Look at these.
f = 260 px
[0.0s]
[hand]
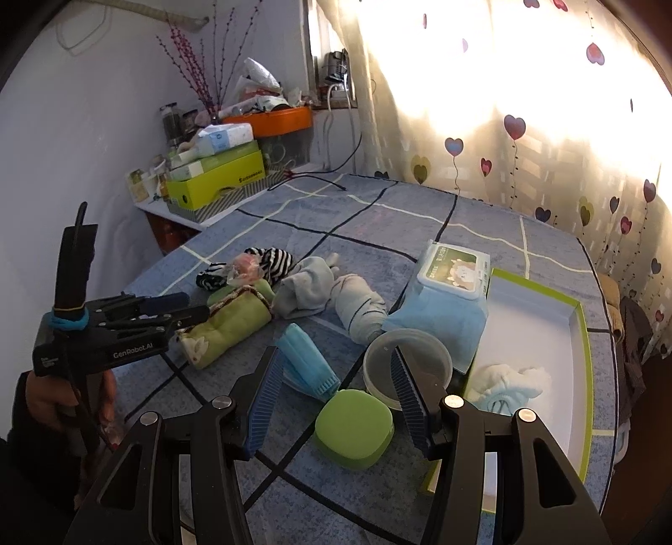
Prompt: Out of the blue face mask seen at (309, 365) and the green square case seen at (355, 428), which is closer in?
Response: green square case

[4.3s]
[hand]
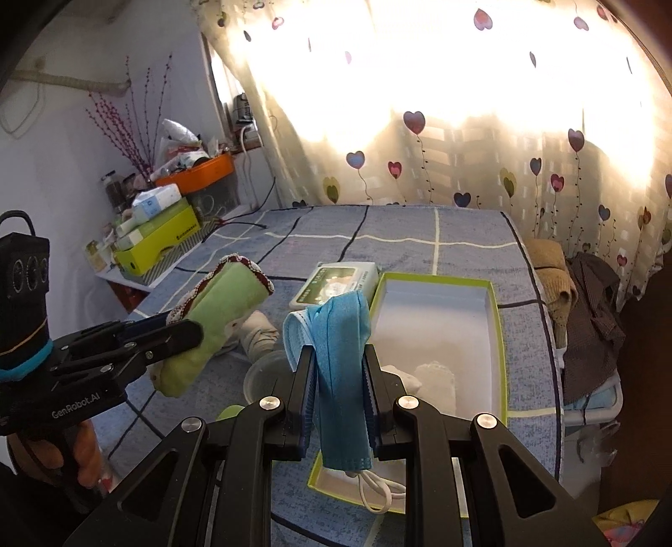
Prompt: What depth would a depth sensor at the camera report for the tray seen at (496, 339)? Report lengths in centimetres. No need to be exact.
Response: 24

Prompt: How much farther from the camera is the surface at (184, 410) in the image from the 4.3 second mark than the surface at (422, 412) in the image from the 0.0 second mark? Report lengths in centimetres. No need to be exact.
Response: 19

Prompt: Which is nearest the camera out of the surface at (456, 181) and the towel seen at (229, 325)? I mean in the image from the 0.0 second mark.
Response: towel seen at (229, 325)

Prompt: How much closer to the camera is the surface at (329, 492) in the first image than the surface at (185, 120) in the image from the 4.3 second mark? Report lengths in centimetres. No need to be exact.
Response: 56

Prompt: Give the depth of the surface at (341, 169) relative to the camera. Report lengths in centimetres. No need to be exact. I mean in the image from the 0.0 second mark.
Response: 70

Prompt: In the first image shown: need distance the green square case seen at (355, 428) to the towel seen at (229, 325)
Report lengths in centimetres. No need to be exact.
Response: 18

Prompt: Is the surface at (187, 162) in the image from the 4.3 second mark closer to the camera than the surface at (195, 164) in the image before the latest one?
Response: No.

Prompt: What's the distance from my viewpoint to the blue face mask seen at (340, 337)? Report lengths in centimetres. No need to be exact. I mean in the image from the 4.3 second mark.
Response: 11

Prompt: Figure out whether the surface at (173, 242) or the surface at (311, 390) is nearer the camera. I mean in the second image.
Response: surface at (311, 390)

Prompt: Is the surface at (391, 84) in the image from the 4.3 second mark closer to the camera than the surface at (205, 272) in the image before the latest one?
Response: No.

